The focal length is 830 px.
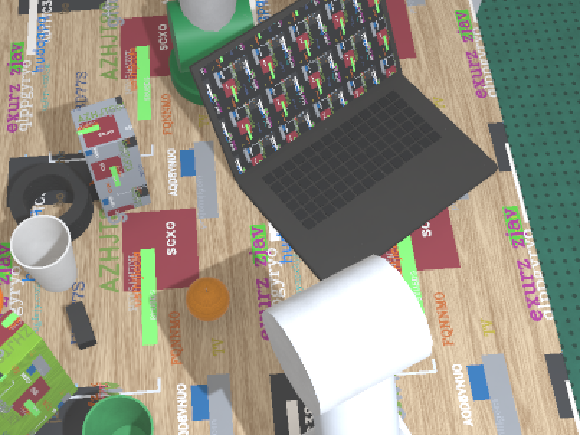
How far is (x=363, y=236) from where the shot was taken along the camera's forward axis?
3.997ft

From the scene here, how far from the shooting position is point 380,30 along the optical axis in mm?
1293

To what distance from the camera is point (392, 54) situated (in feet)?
4.346

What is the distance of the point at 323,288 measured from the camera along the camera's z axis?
2.453 ft

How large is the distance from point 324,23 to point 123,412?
0.621 meters

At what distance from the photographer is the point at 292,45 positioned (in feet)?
3.970

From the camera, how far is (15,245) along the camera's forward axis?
3.583ft

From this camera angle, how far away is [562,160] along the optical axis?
226.4 cm

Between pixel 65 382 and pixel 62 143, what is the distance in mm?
408

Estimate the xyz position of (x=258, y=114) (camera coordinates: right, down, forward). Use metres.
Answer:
(-0.047, -0.151, 1.223)

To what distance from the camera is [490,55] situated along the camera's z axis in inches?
95.09

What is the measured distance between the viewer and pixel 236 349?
3.758 ft

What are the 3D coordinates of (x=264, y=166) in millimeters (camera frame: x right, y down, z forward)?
(-40, -78, 1266)

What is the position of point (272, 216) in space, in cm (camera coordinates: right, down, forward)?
(-2.6, -0.1, 122.7)
